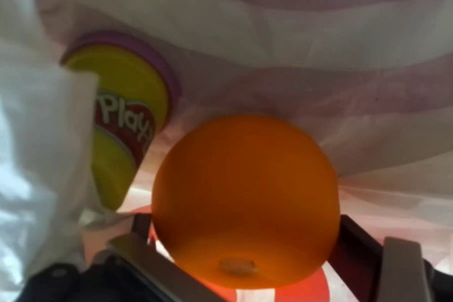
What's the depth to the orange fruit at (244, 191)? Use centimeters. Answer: About 12.1cm from the camera.
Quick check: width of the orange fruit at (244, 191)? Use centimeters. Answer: Around 6.8cm, I'd say.
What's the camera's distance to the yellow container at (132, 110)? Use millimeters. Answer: 123mm or so.
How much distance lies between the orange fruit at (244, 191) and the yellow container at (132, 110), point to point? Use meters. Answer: Somewhere around 0.046m.
